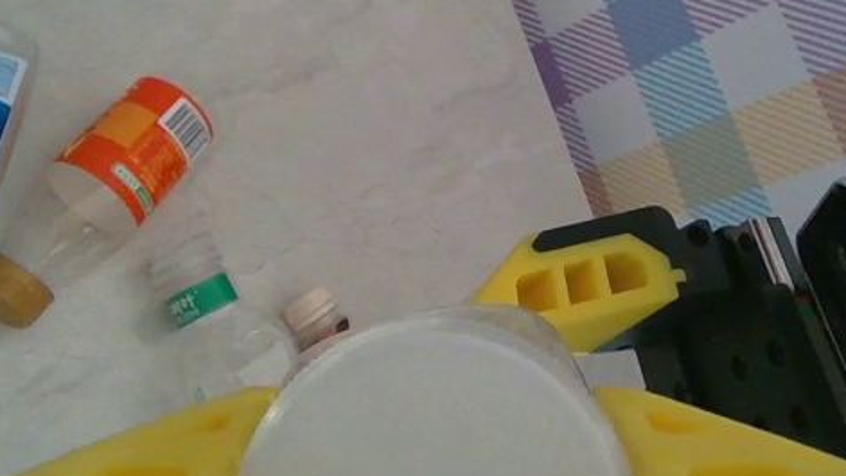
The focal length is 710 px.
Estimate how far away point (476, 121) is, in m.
0.717
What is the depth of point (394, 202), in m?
0.594
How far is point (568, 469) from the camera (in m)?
0.062
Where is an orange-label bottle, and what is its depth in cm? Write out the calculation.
Pixel: (141, 148)
Edge pixels: (106, 112), (180, 175)
Size in the image = √((180 - 106)² + (175 - 112)²) = 97 px
Actual size ≈ 5.3 cm
Distance = focal length × actual size / size in the image = 710 × 5.3 / 97 = 38.8 cm
